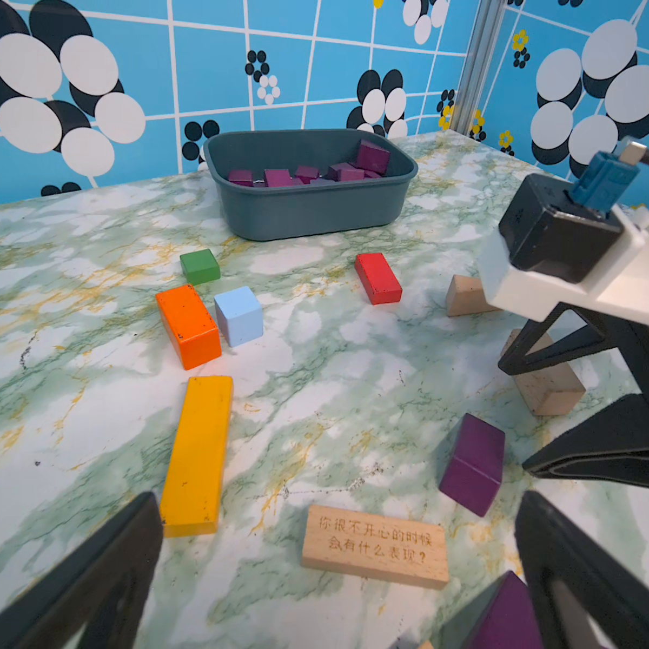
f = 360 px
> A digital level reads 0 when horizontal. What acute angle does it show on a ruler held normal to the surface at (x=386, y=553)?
87°.
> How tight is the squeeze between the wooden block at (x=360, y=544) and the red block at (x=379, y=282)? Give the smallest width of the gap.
185 millimetres.
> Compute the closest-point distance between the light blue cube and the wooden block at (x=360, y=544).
137 millimetres.
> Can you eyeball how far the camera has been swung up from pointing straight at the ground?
46°.
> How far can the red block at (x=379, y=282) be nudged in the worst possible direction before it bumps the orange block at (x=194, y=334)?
144 millimetres.
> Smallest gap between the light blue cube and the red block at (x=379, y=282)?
106 millimetres.
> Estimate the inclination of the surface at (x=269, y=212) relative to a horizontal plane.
80°.
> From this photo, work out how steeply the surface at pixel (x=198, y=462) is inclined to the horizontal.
1°.
